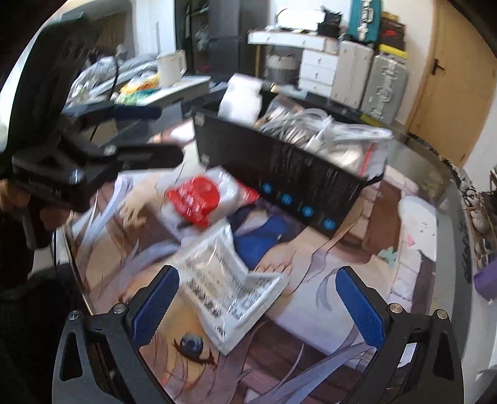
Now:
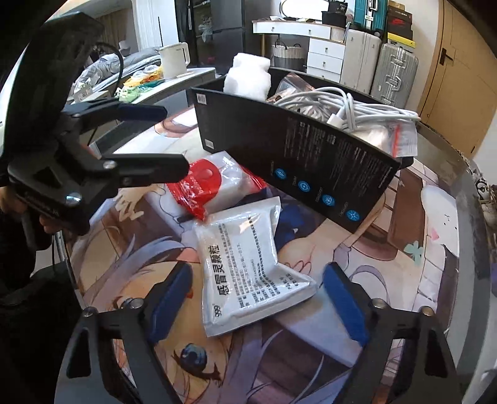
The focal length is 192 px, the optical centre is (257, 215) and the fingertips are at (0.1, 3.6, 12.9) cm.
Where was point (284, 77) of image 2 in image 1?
[273, 98]
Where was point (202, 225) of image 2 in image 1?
[200, 232]
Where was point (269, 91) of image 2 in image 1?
[259, 113]
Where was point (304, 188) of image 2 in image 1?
[287, 201]
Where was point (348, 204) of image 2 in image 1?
[324, 215]
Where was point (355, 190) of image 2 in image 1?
[329, 203]
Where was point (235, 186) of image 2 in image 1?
[229, 199]
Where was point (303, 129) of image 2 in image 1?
[285, 152]
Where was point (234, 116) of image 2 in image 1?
[227, 138]
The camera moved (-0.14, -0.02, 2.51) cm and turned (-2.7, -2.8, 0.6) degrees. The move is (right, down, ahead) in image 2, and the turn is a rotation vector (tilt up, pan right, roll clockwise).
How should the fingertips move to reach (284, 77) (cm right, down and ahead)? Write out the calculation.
In image 1: (273, 98)
Lens distortion: too large to triangulate
Estimated depth ≈ 19.1 cm
Right of the camera ≈ 3.3 cm
Down from the camera ≈ -17.2 cm
From the fingertips = (right, down, depth) - fingertips = (3.3, -17.2, 19.1) - (0.1, 3.6, 12.9) = (3.2, -20.8, 6.2) cm
Between the fingers? no
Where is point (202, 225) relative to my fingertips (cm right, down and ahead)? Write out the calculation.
In image 1: (200, 232)
Lens distortion: small
Without the rotation = (200, 232) rotated by (2.7, 2.8, -0.6) degrees = (210, 223)
Shift in x = 210 - 202 = 8 px, too small to triangulate
Estimated depth ≈ 13.1 cm
Right of the camera = (x - centre x) × depth / focal length = (202 - 257) × 13.1 / 192 = -3.8 cm
Down from the camera = (y - centre y) × depth / focal length = (225 - 215) × 13.1 / 192 = 0.7 cm
From the fingertips = (right, down, depth) - fingertips = (-3.8, 0.7, 13.1) - (0.1, 3.6, 12.9) = (-3.9, -2.9, 0.2) cm
Between the fingers? no
